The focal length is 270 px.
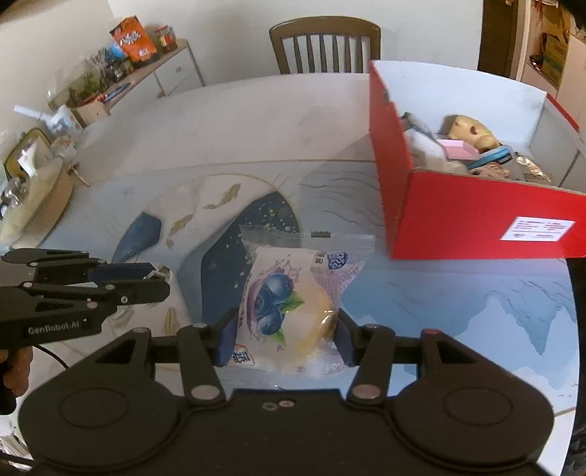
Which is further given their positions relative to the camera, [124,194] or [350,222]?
[124,194]

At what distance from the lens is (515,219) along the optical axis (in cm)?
15.8

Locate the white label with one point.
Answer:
(536, 229)

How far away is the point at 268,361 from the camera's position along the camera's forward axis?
0.114m

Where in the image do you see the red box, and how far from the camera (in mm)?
[457,216], 171 mm

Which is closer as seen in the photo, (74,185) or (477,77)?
(477,77)

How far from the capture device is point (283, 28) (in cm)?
83.7

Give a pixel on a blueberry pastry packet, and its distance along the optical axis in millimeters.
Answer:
(289,307), 114 millimeters

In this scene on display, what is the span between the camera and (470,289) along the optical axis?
208mm

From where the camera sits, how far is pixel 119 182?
1.329 ft

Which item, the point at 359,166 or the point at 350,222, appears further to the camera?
the point at 359,166

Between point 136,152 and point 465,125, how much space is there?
1.817 ft

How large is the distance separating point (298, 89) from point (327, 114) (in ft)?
0.393

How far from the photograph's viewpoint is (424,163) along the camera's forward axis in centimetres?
20.8

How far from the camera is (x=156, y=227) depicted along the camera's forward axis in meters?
0.322

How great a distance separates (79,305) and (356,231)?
24.1 centimetres

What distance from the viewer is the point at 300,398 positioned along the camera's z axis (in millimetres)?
54

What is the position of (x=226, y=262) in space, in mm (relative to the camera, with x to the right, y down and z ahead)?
(-62, 12, 273)

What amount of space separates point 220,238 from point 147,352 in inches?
8.98

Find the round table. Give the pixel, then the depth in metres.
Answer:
(256, 121), 0.410 metres

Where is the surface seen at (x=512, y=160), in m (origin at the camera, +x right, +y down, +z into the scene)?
(0.255, -0.102, 0.218)
